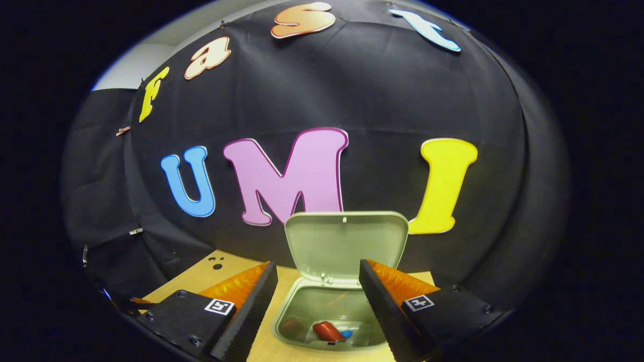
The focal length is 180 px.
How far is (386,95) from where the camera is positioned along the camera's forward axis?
0.311m

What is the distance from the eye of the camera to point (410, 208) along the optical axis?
1.266 feet

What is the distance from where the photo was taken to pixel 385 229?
223 millimetres

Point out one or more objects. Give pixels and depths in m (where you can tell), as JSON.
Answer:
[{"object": "lid", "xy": [346, 242], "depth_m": 0.247}, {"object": "red pop can", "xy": [327, 331]}]

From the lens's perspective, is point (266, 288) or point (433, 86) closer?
point (266, 288)

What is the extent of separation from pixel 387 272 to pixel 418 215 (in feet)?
1.108

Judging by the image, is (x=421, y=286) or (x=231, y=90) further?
(x=231, y=90)

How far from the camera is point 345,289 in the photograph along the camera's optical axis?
0.279m

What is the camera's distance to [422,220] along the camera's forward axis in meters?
0.387

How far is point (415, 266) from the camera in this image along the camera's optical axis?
0.475 m

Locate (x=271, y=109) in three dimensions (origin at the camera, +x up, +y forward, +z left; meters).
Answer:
(0.198, 0.372, 0.117)

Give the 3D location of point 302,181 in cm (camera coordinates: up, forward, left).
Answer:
(0.0, 42.0, 4.6)

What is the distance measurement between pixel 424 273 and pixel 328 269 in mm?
504

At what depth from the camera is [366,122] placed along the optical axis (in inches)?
13.52

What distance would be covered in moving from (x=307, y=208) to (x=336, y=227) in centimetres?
21.7

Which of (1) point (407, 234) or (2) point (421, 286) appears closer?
(2) point (421, 286)

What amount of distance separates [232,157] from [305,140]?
0.220 metres

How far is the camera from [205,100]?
384mm
